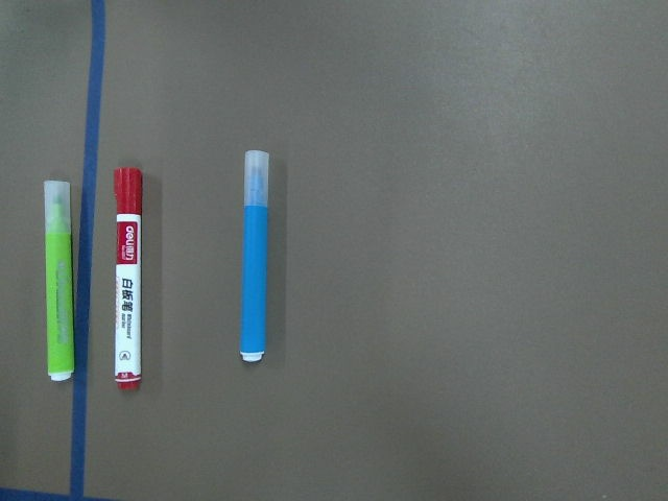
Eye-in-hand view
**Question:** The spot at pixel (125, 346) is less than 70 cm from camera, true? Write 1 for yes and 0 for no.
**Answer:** 1

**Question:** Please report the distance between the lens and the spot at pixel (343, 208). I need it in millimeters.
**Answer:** Approx. 311 mm

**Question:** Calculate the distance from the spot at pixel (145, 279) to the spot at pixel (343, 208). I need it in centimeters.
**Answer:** Approx. 14.2 cm

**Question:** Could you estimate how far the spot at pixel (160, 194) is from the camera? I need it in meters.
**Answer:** Approx. 0.327 m

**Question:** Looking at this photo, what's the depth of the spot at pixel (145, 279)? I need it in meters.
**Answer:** Approx. 0.325 m

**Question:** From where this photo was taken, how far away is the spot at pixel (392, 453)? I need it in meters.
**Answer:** Approx. 0.299 m

